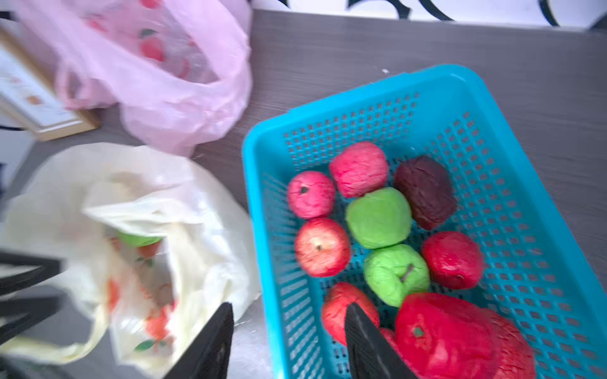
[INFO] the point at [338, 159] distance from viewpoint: 27.5cm
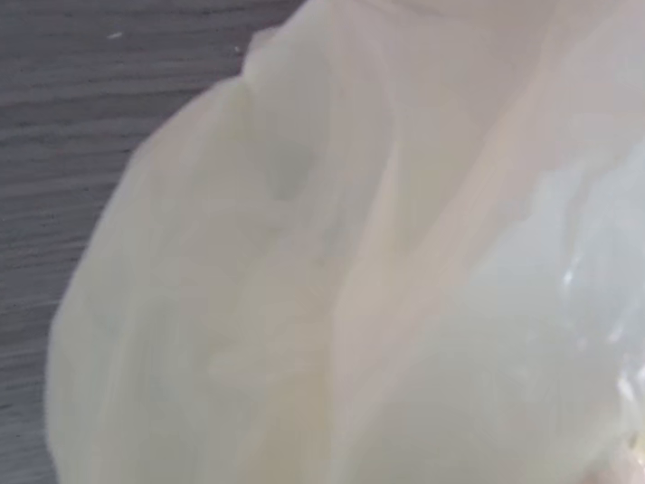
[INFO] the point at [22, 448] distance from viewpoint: 17.8cm
